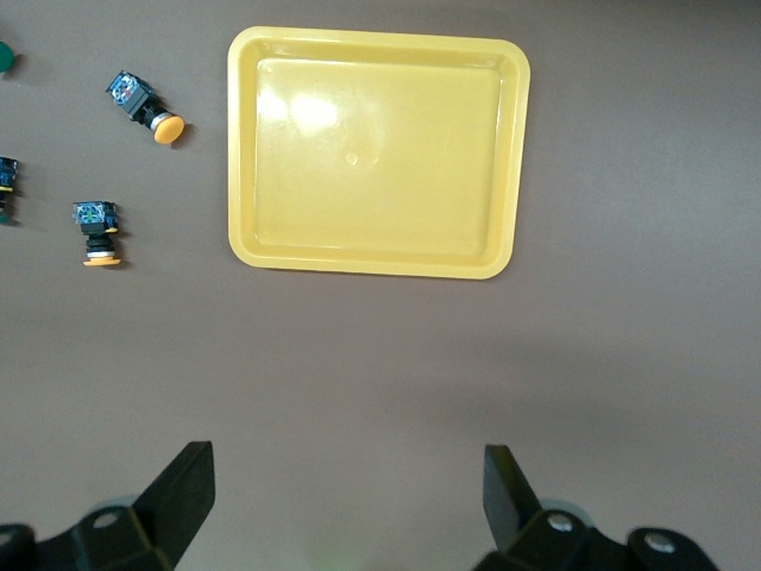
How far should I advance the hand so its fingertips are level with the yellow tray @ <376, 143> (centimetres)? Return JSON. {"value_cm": 40.8}
